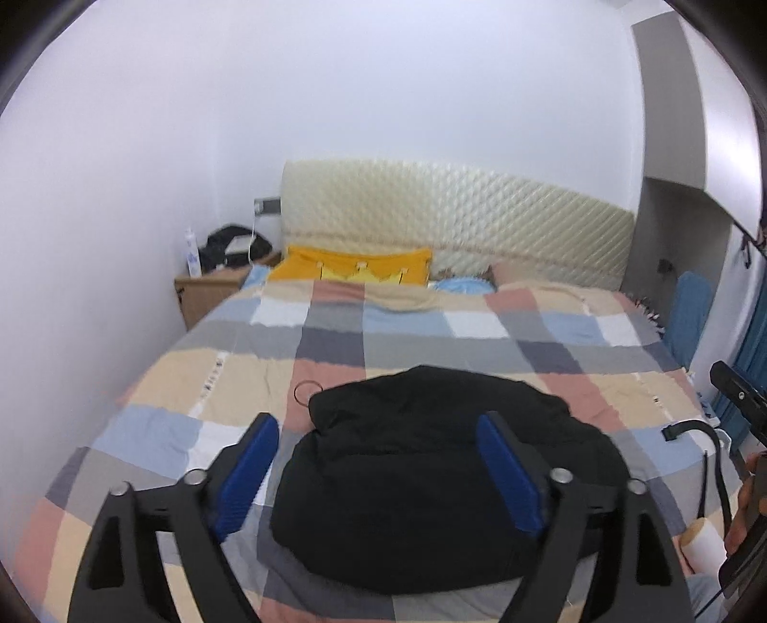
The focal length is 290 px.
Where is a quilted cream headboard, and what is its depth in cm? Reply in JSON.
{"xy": [475, 217], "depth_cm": 114.5}
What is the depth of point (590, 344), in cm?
81.3
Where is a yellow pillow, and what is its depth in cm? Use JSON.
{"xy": [305, 262], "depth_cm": 112.3}
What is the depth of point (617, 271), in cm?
110.3
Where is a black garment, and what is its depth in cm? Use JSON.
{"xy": [389, 502], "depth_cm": 25.7}
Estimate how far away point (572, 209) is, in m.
1.031
